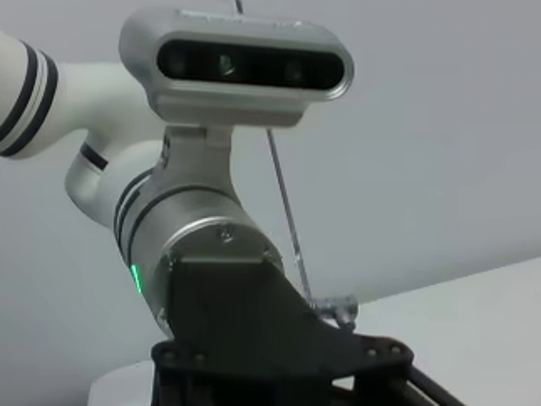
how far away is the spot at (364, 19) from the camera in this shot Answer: Estimated at 83.6 cm.
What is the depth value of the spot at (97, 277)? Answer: The spot at (97, 277) sits about 85.0 cm away.
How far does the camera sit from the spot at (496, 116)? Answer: About 86.6 cm.
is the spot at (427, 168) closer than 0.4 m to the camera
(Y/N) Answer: N
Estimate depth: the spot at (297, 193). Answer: 85.9 cm or so.
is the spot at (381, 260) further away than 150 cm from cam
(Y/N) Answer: N
